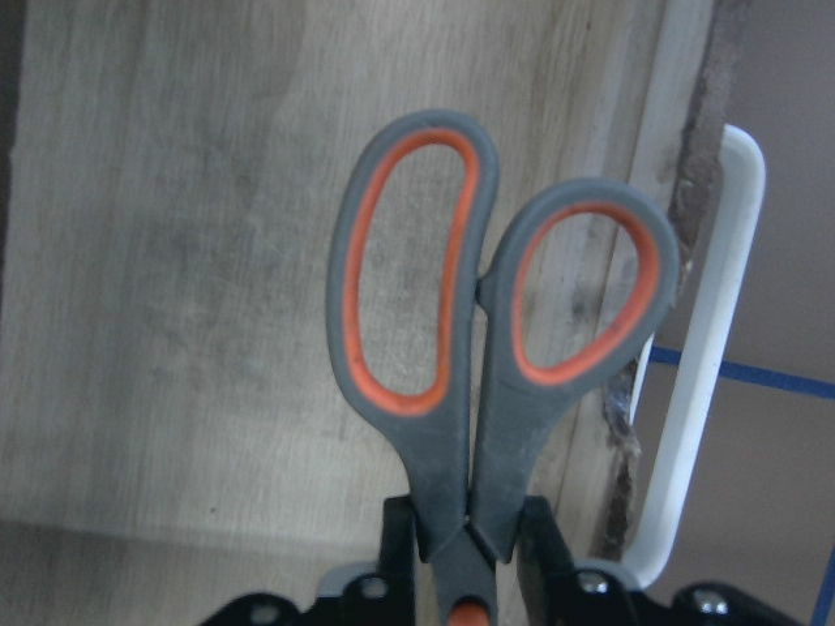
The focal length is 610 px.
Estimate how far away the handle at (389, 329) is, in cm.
14.5
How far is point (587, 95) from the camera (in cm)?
22.3
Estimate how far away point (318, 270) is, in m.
0.223
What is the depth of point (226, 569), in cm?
23.5
